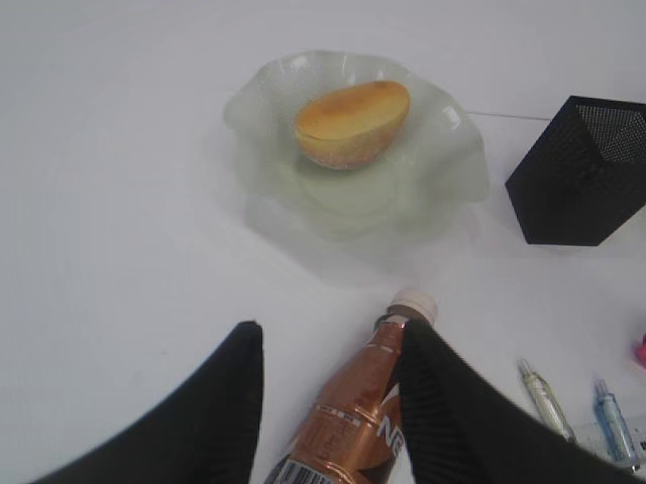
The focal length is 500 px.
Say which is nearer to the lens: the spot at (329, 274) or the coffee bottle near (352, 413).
The coffee bottle near (352, 413)
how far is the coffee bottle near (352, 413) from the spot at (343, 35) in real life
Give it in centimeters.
44.6 cm
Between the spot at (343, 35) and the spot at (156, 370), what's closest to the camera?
The spot at (156, 370)
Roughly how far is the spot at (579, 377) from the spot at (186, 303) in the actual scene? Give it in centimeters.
29.0 cm
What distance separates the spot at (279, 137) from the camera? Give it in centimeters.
43.9 cm
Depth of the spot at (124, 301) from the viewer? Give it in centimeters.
34.2 cm
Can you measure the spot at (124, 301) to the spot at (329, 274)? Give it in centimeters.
14.7 cm
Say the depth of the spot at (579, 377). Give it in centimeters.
36.7 cm
